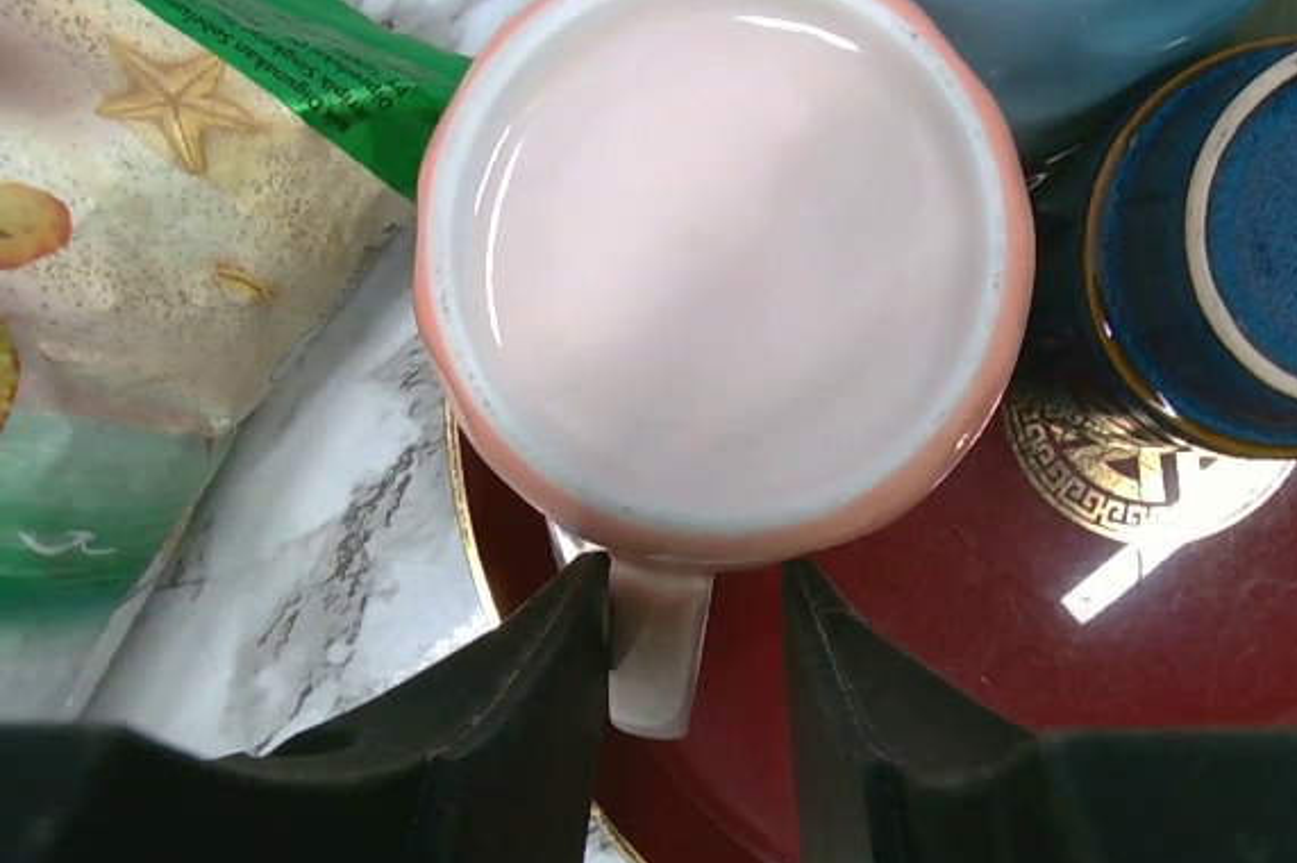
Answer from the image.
[request] If the cream mug seen at x=723, y=271 and the dark blue mug seen at x=1243, y=291 swapped places, which way would the dark blue mug seen at x=1243, y=291 have to move across the image, right or left?
[reply] left
[request] To keep a tool well away from the dark blue mug seen at x=1243, y=291, on which side of the cream mug seen at x=723, y=271 should it wait, right or left in the image?
[reply] left
